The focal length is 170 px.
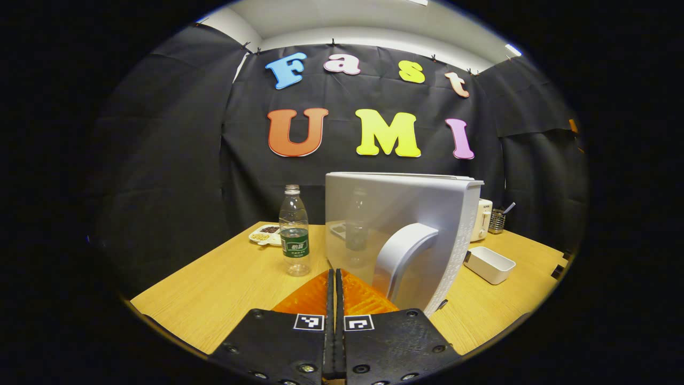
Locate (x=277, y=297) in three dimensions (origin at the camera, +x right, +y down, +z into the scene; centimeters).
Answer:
(-11.2, 20.8, 23.8)

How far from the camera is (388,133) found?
2.774 feet

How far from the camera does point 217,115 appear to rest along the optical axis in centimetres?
64.0

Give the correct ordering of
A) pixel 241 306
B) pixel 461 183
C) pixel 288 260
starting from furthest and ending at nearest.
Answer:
pixel 288 260, pixel 241 306, pixel 461 183

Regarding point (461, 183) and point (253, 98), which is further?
point (253, 98)

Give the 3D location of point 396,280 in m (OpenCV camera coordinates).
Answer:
(0.041, 0.071, 0.106)

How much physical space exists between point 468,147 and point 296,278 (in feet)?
3.952

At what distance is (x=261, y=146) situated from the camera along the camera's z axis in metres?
0.779

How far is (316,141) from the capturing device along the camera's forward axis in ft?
2.680

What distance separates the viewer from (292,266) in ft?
1.054

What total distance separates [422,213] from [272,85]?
1.083 m

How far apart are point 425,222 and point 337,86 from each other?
99.9 cm

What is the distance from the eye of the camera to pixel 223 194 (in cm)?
74.2

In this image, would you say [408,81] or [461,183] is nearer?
[461,183]

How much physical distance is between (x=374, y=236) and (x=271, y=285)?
9.54 inches

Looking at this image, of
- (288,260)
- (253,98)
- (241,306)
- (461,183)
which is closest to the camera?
(461,183)

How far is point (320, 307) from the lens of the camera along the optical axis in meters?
0.082

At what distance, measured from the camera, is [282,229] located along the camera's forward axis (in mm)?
317

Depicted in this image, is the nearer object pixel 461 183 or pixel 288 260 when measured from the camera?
pixel 461 183

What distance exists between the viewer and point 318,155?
82.1cm

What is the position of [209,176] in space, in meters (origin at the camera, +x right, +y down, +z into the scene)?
(-0.644, -0.104, 0.655)

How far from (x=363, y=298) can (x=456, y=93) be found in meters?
1.425

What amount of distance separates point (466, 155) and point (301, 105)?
1.049 meters
